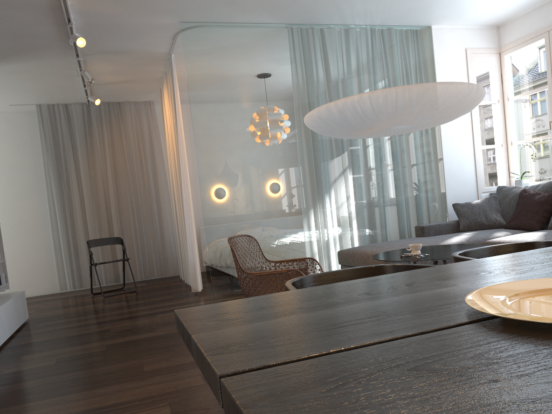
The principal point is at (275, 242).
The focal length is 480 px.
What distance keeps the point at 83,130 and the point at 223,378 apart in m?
7.29

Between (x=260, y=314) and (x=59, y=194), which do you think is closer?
(x=260, y=314)

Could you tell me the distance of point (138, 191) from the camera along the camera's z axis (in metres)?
7.31

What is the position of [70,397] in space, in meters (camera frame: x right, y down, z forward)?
(-1.12, 0.84, 2.60)

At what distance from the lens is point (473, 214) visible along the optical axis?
16.7 ft

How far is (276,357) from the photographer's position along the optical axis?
687mm

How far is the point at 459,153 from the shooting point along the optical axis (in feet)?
18.5

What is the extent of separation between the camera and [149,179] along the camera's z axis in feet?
24.3

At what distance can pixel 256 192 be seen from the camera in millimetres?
4871

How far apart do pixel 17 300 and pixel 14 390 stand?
2252 millimetres

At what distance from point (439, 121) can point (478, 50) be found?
2.52m

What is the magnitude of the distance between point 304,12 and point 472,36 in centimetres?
226

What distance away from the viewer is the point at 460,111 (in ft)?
12.2

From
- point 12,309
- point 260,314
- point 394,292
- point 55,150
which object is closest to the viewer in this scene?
point 260,314

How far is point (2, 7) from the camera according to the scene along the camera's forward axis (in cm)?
391

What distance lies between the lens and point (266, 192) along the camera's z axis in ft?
16.1

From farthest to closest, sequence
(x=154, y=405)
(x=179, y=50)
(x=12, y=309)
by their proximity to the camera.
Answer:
(x=179, y=50) > (x=12, y=309) > (x=154, y=405)

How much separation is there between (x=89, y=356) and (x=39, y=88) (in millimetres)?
4280

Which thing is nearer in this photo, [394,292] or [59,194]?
[394,292]

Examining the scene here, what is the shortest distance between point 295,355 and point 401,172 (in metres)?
5.00

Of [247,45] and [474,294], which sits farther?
[247,45]

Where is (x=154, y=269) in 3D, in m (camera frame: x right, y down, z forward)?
(-1.92, 0.42, 7.51)

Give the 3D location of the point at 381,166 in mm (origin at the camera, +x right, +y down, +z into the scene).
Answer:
(1175, -853, 5313)
